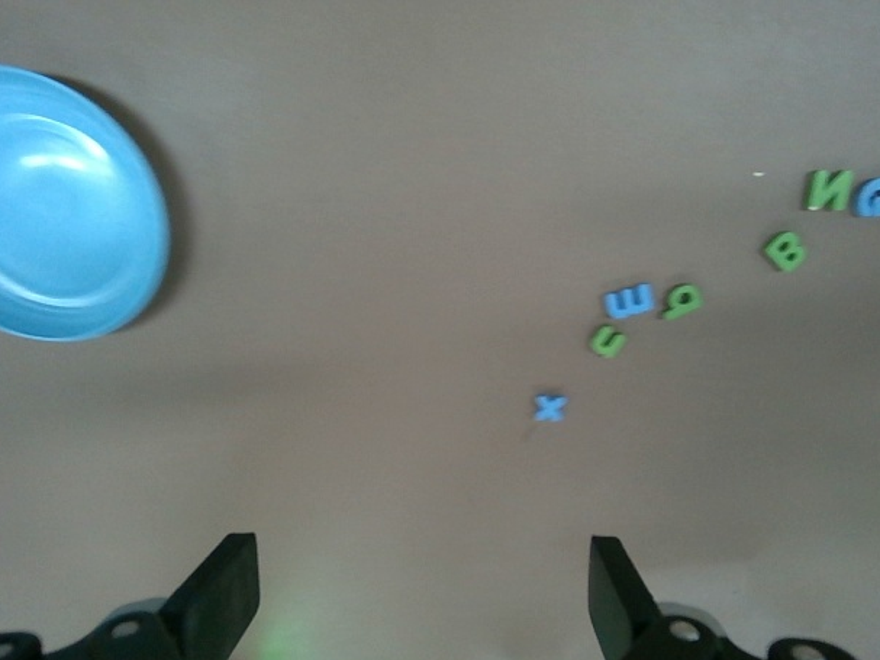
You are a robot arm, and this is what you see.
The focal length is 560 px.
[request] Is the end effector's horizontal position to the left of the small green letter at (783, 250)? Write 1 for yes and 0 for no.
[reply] 1
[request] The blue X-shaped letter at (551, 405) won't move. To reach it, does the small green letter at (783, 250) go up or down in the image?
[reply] Down
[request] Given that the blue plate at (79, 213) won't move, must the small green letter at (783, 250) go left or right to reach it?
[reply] Left
